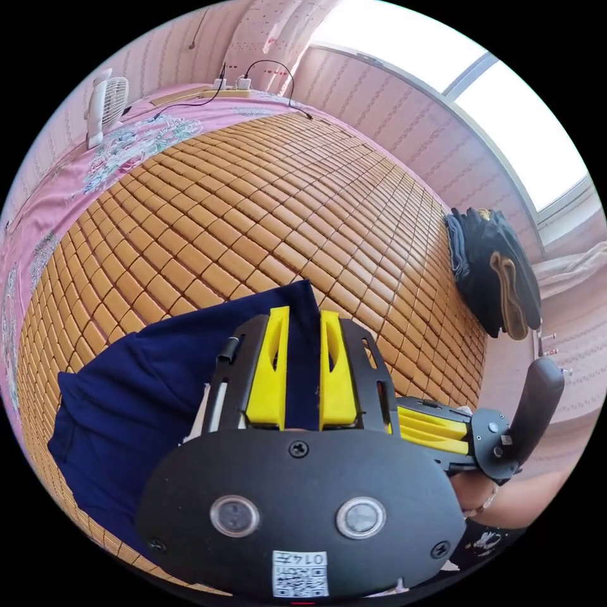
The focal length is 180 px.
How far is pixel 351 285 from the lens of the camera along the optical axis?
8.57 inches

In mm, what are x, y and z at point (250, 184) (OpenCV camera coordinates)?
(-79, -184, 218)

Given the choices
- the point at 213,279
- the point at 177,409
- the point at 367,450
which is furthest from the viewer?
the point at 213,279

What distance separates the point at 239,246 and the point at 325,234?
0.113 metres

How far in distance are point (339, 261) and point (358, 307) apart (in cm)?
6.4

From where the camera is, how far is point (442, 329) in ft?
0.855

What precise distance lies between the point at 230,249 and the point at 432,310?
1.044ft

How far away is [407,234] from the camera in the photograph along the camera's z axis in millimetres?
300

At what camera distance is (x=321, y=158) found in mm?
295

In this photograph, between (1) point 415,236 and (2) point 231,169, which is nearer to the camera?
(2) point 231,169

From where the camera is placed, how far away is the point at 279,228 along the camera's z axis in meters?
0.210

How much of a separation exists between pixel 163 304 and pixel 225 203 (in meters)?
0.147

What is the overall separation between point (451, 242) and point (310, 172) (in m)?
0.382

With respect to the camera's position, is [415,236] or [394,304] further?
[415,236]

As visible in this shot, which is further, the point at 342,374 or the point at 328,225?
the point at 328,225

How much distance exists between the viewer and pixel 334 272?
0.215 metres

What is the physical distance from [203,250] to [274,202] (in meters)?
0.118

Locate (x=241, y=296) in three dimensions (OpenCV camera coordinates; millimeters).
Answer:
(-62, -13, 172)

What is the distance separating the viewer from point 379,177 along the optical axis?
344 millimetres

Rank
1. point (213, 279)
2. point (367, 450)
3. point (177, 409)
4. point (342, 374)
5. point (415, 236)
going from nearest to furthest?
point (367, 450)
point (342, 374)
point (177, 409)
point (213, 279)
point (415, 236)

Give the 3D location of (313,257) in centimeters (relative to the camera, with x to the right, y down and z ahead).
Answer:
(1.1, -6.3, 21.2)

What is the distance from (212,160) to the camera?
0.211 m

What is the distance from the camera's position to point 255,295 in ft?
0.557
